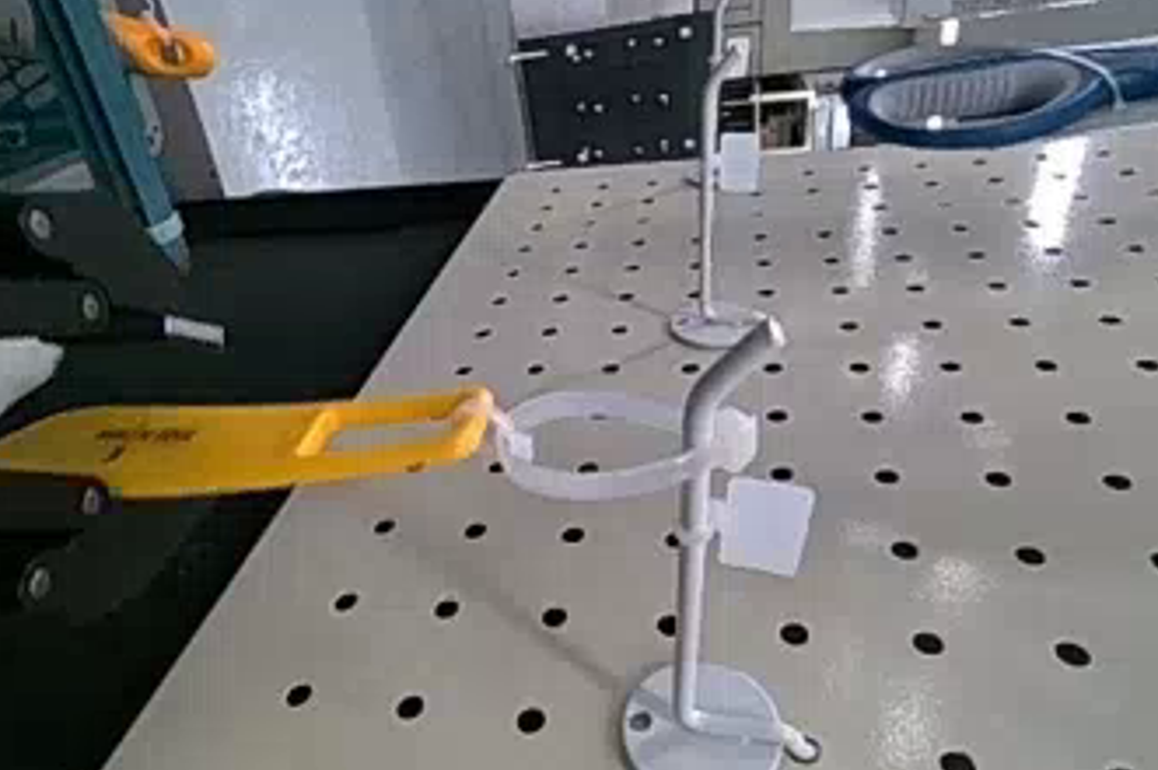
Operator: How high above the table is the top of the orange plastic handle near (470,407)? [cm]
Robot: About 8.8 cm
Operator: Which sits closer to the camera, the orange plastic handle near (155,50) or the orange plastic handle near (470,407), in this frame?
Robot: The orange plastic handle near (470,407)
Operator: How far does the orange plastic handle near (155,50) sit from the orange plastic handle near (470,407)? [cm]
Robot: About 28.2 cm
